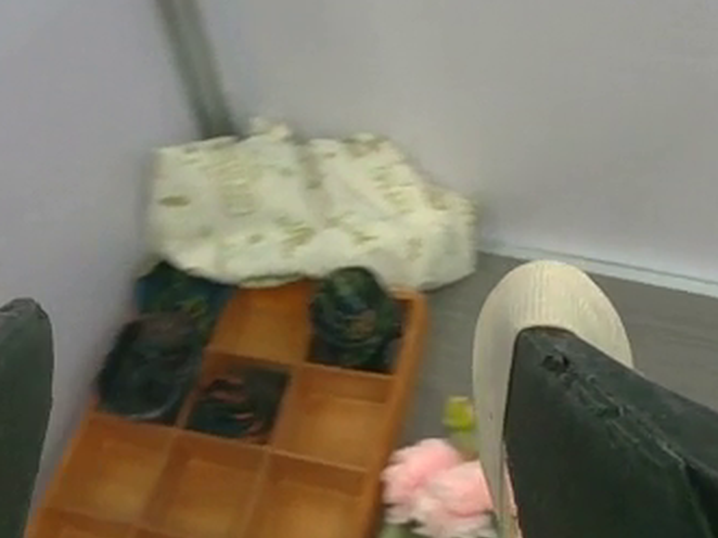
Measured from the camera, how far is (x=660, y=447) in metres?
0.088

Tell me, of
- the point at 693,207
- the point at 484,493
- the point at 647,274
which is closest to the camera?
the point at 484,493

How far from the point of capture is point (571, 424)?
4.40 inches

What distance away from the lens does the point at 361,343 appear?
788 millimetres

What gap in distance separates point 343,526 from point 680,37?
450 mm

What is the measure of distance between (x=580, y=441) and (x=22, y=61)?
64.0 centimetres

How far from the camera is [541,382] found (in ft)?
0.405

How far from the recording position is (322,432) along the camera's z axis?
2.572ft

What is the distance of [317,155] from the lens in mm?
883

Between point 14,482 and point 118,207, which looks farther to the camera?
point 118,207

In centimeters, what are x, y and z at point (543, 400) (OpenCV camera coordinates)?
(2.3, 1.6, 12.2)

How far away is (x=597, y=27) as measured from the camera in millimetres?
715

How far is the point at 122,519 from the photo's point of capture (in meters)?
0.754

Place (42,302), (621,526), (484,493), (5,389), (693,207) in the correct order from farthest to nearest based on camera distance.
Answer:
1. (693,207)
2. (42,302)
3. (484,493)
4. (5,389)
5. (621,526)

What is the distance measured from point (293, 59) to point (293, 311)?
229mm

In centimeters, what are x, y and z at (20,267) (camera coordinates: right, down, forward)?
(-26.3, -0.1, 71.1)

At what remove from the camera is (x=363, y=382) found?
2.598ft

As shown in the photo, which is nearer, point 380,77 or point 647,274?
point 380,77

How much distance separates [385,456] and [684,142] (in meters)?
0.349

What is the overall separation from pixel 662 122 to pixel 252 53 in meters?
0.364

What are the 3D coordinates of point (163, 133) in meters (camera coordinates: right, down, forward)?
(-0.184, -0.127, 0.862)

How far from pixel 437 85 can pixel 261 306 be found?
0.827 ft

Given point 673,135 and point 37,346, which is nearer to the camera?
point 37,346
